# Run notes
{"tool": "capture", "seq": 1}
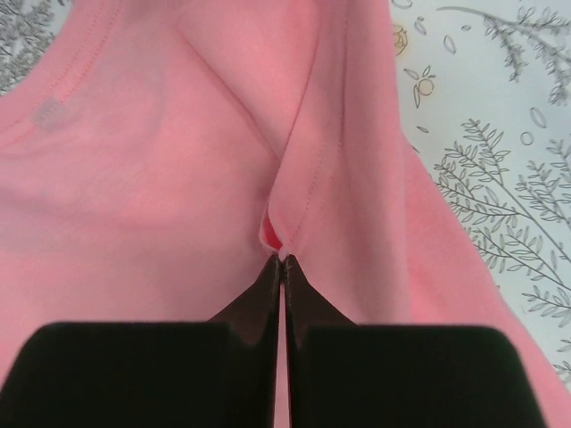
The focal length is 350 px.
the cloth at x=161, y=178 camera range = 17.1 cm
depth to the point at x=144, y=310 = 17.4 cm
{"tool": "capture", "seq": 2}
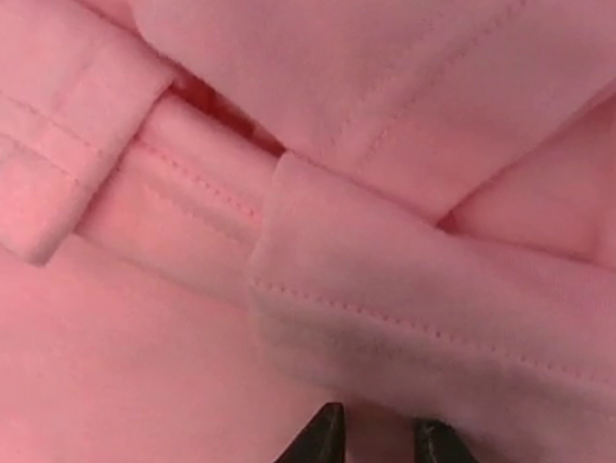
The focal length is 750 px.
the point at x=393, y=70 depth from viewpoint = 12.3 cm
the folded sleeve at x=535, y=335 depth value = 12.0 cm
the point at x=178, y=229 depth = 13.7 cm
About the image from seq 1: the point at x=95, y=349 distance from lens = 3.2 cm
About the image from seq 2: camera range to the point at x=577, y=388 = 11.9 cm
